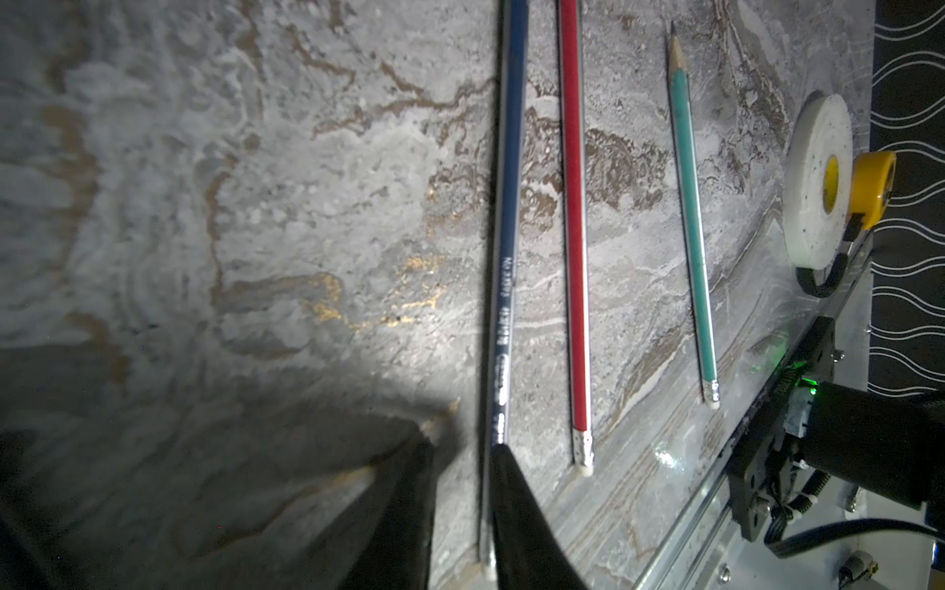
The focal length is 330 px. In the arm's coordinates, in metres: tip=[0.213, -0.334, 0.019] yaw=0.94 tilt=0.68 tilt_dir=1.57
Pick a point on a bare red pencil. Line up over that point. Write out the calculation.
Bare red pencil: at (569, 19)
Where the gripper would land: (451, 452)
Error right in the picture ≈ 0.041 m
Error up in the picture ≈ 0.128 m
Picture right, in the arm's axes = (cos(yaw), sin(yaw)) = (cos(0.94), sin(0.94)) = (0.590, 0.808)
Picture up, in the arm's axes = (-sin(yaw), cos(yaw)) = (-0.808, 0.590)
Move = error right × picture right + error up × picture up = 0.041 × (0.590, 0.808) + 0.128 × (-0.808, 0.590) = (-0.079, 0.109) m
Target = tip + move = (0.213, -0.334) + (-0.079, 0.109) = (0.134, -0.225) m
Distance to move = √((-0.079)² + 0.109²) = 0.135 m
Lined up before moving (within 0.02 m)? 0.135 ≥ 0.02, so no
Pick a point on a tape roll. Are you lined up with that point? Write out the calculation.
Tape roll: at (818, 170)
Where the gripper would land: (451, 452)
Error right in the picture ≈ 0.290 m
Error up in the picture ≈ 0.108 m
Picture right, in the arm's axes = (cos(yaw), sin(yaw)) = (cos(0.94), sin(0.94)) = (0.590, 0.808)
Picture up, in the arm's axes = (-sin(yaw), cos(yaw)) = (-0.808, 0.590)
Move = error right × picture right + error up × picture up = 0.290 × (0.590, 0.808) + 0.108 × (-0.808, 0.590) = (0.084, 0.298) m
Target = tip + move = (0.213, -0.334) + (0.084, 0.298) = (0.297, -0.036) m
Distance to move = √(0.084² + 0.298²) = 0.310 m
Lined up (within 0.02 m)? 0.310 ≥ 0.02, so no
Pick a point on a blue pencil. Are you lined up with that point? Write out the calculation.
Blue pencil: at (519, 44)
Where the gripper would land: (451, 452)
Error right in the picture ≈ 0.020 m
Error up in the picture ≈ 0.115 m
Picture right, in the arm's axes = (cos(yaw), sin(yaw)) = (cos(0.94), sin(0.94)) = (0.590, 0.808)
Picture up, in the arm's axes = (-sin(yaw), cos(yaw)) = (-0.808, 0.590)
Move = error right × picture right + error up × picture up = 0.020 × (0.590, 0.808) + 0.115 × (-0.808, 0.590) = (-0.081, 0.084) m
Target = tip + move = (0.213, -0.334) + (-0.081, 0.084) = (0.132, -0.250) m
Distance to move = √((-0.081)² + 0.084²) = 0.117 m
Lined up (within 0.02 m)? 0.117 ≥ 0.02, so no
